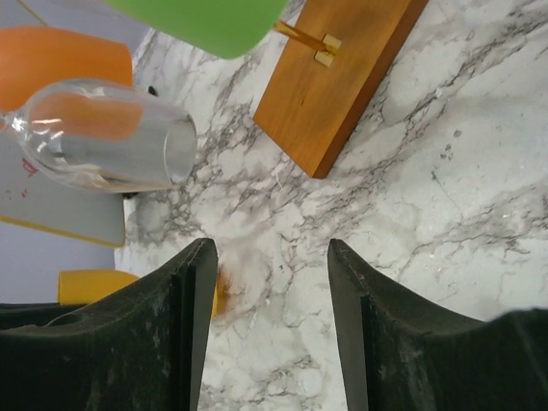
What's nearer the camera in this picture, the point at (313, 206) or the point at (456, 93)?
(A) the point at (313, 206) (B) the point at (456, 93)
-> B
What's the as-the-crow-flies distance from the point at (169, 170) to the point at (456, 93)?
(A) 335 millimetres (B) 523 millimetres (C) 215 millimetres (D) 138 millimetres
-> C
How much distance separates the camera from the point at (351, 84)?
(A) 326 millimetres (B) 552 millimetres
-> A
